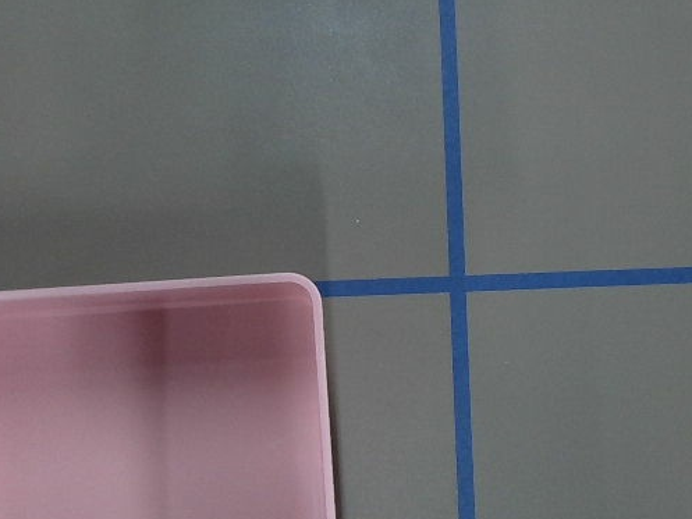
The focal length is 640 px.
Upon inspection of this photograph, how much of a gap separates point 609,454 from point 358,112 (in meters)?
0.26

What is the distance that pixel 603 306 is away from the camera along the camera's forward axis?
38.8cm

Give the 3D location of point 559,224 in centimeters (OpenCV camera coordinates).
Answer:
(13.2, -2.2, 39.2)

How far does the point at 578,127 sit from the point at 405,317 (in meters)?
0.16

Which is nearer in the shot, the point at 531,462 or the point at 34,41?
the point at 531,462

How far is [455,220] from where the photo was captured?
0.40 meters

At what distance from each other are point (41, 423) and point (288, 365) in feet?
0.50

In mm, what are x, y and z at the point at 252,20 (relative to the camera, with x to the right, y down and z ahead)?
(-58, -150, 409)

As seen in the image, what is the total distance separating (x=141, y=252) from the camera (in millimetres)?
403

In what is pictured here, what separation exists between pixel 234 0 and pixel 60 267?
7.78 inches

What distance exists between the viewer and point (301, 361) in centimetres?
39.2

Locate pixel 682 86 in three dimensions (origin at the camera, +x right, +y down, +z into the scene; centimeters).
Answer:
(21.2, -10.9, 39.4)

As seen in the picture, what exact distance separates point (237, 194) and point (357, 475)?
186 mm

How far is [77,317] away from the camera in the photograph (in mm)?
399

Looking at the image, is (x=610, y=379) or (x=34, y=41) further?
(x=34, y=41)

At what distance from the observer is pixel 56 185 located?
1.337 feet

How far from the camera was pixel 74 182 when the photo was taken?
40.7 centimetres

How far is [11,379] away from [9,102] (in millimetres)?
170

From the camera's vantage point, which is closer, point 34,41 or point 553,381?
point 553,381

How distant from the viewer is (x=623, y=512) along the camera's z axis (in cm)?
38.0

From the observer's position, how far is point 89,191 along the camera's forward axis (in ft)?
1.33
